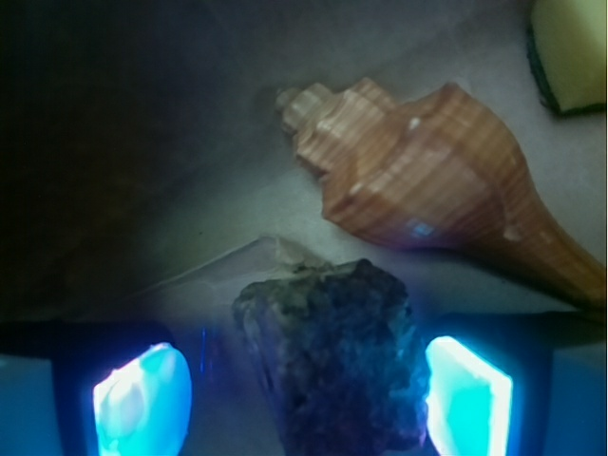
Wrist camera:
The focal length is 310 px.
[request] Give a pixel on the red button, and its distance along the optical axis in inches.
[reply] I can't see the red button here.
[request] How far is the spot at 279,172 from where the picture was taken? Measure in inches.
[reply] 2.9 inches.
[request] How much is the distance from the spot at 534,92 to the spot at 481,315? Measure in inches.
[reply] They're about 2.0 inches apart.
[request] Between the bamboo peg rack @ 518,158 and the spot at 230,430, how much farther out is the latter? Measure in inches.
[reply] I can't spot any bamboo peg rack.
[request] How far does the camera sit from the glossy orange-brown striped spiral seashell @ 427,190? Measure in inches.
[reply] It's 1.9 inches away.
